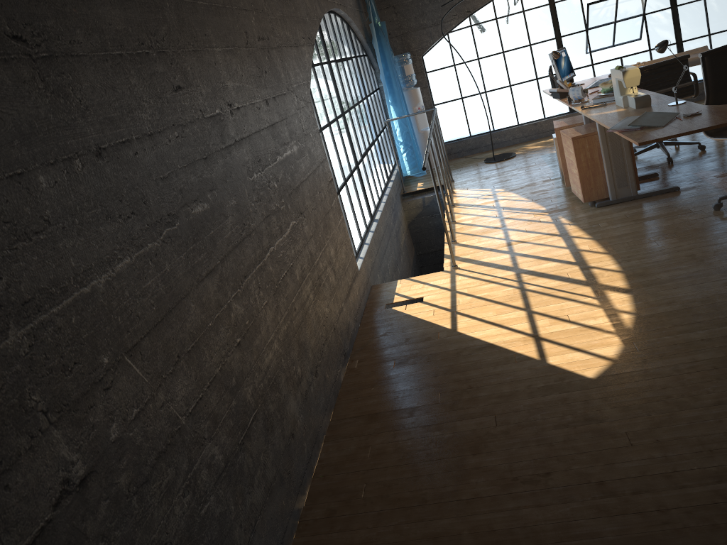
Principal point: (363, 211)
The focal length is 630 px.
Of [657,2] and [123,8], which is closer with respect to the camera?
[123,8]

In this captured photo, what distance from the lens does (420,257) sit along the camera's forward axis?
23.9 feet

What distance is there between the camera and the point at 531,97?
66.0ft

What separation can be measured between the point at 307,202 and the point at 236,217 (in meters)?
0.99

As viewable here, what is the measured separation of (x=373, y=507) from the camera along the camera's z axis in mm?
2234

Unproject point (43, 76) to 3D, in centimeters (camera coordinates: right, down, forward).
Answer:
(-73, -31, 143)

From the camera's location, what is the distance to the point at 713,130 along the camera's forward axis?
13.2 feet

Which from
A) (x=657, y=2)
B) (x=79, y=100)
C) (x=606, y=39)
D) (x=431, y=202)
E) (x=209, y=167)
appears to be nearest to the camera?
(x=79, y=100)

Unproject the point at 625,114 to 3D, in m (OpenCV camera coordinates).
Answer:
(1.71, -0.63, 4.10)

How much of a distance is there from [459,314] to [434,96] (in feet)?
66.7

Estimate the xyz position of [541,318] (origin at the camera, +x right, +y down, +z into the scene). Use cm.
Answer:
(93, 56, 328)

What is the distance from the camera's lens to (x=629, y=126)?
3.59m

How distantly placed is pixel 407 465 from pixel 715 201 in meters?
3.06

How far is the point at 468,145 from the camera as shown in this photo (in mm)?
8146

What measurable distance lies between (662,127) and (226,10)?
240cm

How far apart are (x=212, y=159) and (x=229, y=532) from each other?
1202 millimetres

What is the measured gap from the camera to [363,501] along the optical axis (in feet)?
7.47

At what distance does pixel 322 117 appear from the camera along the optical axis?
19999 millimetres

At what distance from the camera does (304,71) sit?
391 centimetres

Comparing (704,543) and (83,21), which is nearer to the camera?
(83,21)

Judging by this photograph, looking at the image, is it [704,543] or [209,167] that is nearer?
[704,543]

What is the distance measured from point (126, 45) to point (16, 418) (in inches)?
43.4

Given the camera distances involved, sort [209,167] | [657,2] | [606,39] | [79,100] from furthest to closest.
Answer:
[606,39], [657,2], [209,167], [79,100]
